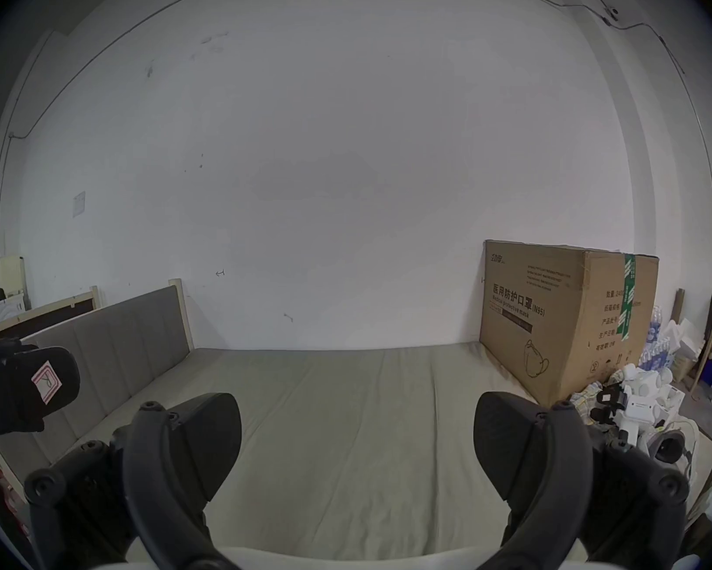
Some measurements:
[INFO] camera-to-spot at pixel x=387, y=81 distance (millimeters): 901
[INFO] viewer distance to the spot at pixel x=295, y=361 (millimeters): 1035
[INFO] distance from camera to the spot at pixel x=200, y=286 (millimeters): 1101
